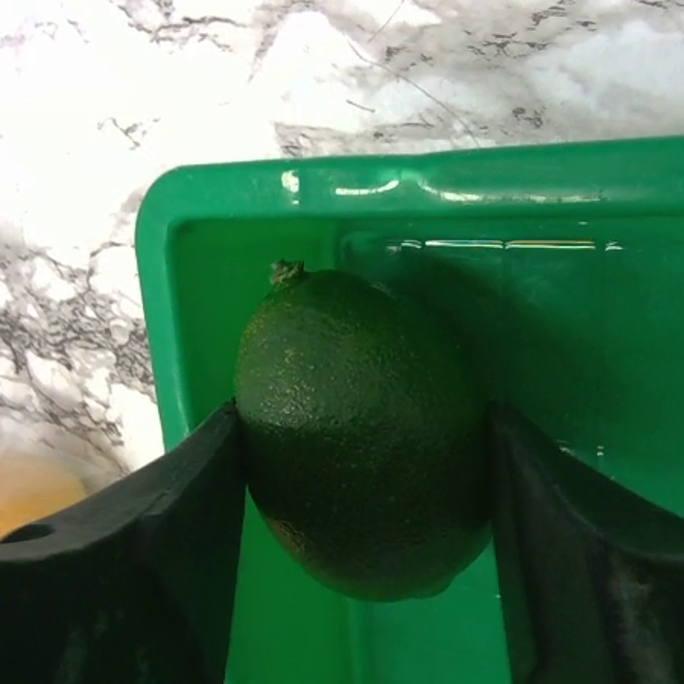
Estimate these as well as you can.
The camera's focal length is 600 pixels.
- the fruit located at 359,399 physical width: 51mm
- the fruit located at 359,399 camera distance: 120mm
